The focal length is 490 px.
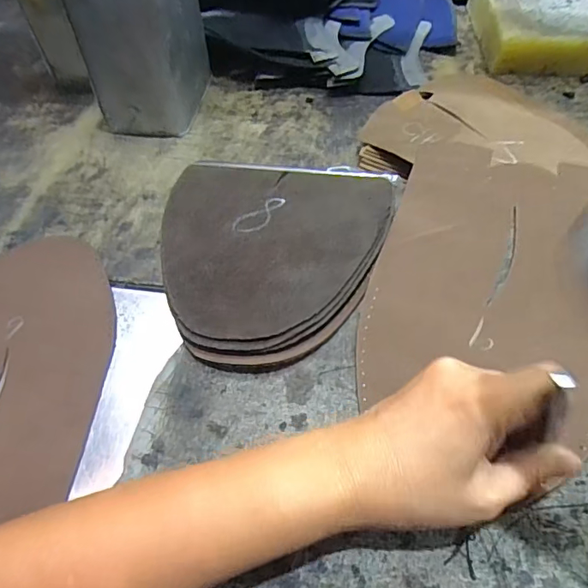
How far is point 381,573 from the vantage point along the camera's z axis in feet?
0.785

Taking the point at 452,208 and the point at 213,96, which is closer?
the point at 452,208

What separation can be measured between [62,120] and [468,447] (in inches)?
24.95

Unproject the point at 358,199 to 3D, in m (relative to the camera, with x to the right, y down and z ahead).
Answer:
(0.047, -0.069, 0.357)

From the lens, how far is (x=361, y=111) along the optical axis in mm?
614

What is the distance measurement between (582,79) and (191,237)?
582 millimetres

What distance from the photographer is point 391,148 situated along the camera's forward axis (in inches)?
20.74

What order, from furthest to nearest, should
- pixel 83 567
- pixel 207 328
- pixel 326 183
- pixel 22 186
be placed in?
pixel 22 186, pixel 326 183, pixel 207 328, pixel 83 567

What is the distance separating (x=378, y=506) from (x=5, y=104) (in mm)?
712

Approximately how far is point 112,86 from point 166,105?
0.063 meters

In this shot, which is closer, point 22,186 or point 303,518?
point 303,518

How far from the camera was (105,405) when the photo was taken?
1.265 ft

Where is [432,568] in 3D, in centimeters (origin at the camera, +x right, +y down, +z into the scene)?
(6.8, 13.5, 23.9)

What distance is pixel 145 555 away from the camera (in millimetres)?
188

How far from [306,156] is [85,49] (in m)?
0.266

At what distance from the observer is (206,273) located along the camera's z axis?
334mm

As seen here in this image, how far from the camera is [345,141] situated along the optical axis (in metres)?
0.584

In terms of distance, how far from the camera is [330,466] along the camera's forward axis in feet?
0.695

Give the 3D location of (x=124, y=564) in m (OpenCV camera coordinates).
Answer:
(-0.064, 0.103, 0.185)

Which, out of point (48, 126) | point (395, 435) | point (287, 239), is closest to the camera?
point (395, 435)

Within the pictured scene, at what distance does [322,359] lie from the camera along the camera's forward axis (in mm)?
313

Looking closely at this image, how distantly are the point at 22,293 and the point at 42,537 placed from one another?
1.040 ft

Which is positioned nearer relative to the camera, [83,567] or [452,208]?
[83,567]
